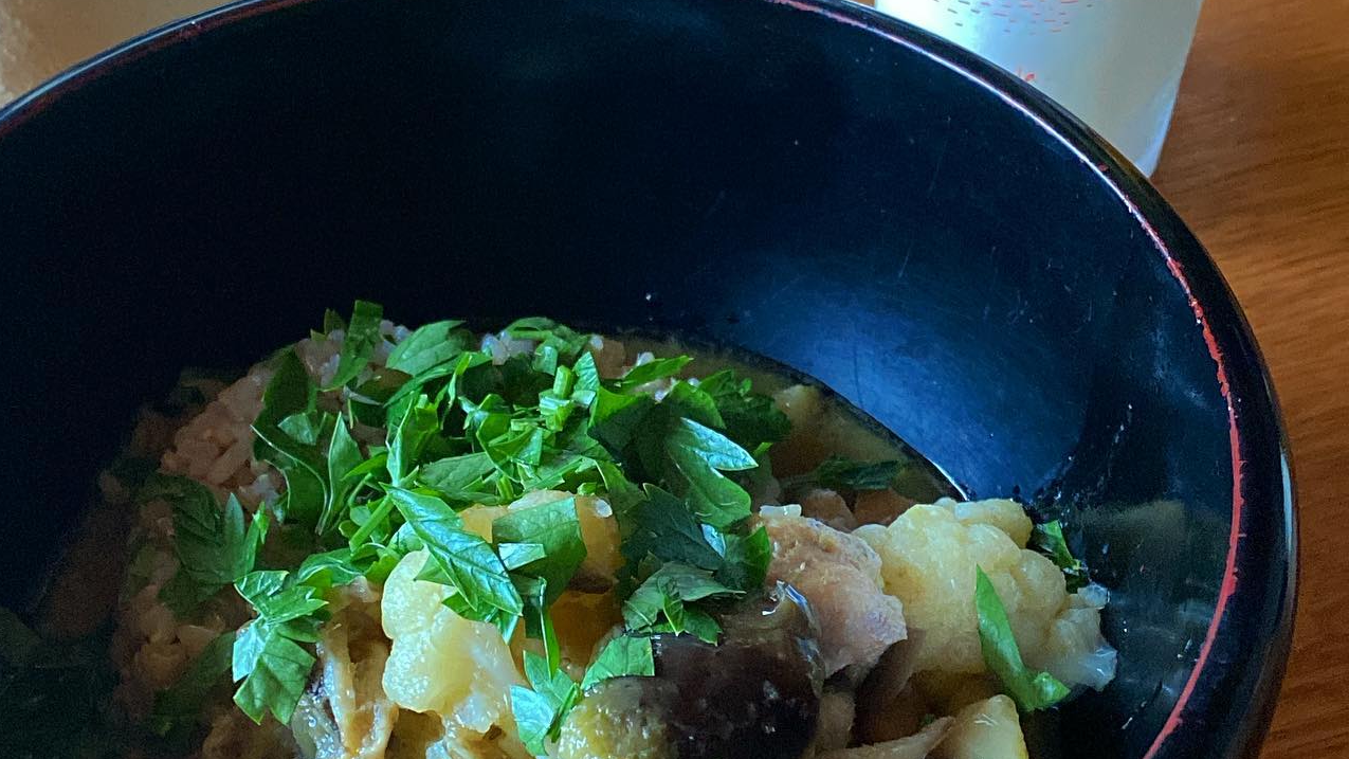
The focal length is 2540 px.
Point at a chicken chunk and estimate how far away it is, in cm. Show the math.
Pixel: (835, 589)
Endpoints: (778, 507), (881, 655)
Size in the image = √((881 - 778)² + (655 - 507)²) = 180 px
Actual size ≈ 2.3 cm
Distance from the camera = focal length × actual size / size in the image = 2540 × 2.3 / 180 = 32.5 cm
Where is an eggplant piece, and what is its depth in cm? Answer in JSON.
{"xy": [695, 725], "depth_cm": 30.0}
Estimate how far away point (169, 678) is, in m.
0.348
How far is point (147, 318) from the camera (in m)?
0.381
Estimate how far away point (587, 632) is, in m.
0.322
